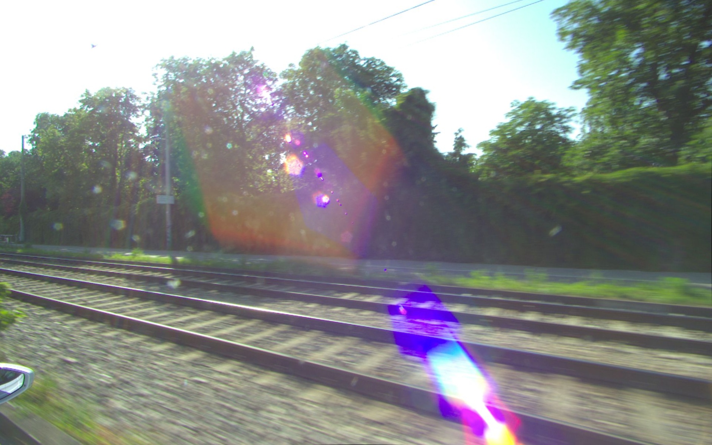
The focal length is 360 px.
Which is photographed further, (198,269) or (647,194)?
(198,269)

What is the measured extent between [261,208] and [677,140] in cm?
1788

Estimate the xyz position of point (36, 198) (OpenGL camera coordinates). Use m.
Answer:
(-35.82, 3.27, -40.76)

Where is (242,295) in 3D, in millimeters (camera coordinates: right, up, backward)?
(-2696, -1504, -8616)

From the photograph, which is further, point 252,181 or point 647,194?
point 252,181

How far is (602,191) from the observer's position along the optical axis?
36.8 feet

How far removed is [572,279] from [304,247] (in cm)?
1181

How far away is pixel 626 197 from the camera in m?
11.0

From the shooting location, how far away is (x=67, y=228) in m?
32.0

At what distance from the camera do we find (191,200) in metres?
21.5

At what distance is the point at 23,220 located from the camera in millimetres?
37017

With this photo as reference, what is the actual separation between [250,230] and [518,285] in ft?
48.3

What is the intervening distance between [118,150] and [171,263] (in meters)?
27.8

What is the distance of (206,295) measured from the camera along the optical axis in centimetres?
872

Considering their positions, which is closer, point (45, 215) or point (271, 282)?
point (271, 282)

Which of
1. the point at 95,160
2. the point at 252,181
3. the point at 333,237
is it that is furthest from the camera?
the point at 95,160

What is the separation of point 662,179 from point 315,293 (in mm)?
10493

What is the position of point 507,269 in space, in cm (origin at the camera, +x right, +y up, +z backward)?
(495, -125, -1192)

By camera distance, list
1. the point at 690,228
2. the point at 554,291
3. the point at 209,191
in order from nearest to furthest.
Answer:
1. the point at 554,291
2. the point at 690,228
3. the point at 209,191

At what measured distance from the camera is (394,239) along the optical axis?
15.1 metres

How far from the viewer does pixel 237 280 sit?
11.2m

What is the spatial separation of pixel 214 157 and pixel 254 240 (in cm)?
684

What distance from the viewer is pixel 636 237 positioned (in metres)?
11.0
